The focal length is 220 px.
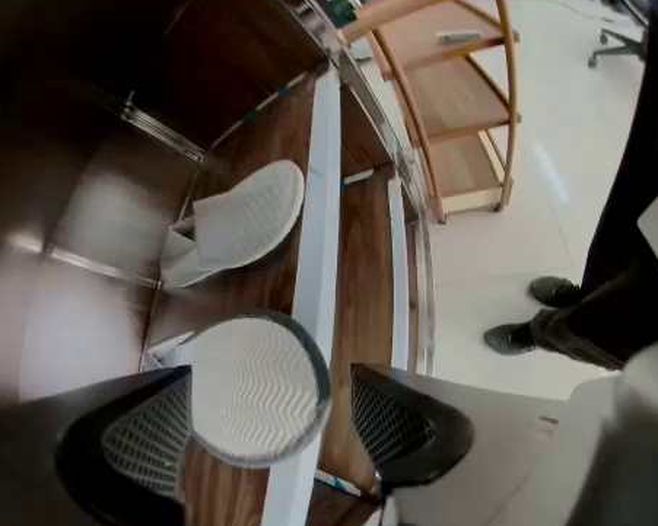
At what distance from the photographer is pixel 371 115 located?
0.39 m

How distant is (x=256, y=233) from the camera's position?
0.19 meters

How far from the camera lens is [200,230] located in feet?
0.72

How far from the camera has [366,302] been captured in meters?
0.45

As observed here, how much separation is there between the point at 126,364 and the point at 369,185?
0.67 meters

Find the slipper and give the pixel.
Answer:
(257, 391)

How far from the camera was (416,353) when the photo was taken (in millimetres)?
635

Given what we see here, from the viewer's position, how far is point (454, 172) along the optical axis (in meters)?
0.67

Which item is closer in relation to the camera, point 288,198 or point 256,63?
point 288,198

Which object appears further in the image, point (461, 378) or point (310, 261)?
point (461, 378)

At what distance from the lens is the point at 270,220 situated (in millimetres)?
183

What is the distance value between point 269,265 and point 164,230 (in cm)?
36.6

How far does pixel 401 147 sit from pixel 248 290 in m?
0.52

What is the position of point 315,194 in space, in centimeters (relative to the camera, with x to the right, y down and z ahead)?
(-1.0, -5.9, 18.7)

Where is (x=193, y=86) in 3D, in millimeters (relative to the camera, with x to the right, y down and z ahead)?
(-239, -344, 299)

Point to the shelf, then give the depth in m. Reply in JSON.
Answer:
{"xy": [366, 274], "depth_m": 0.465}

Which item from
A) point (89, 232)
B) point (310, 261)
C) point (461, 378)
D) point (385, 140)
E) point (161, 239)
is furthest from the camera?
point (461, 378)

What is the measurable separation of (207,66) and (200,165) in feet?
0.82

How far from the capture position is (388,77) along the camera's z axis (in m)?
0.36
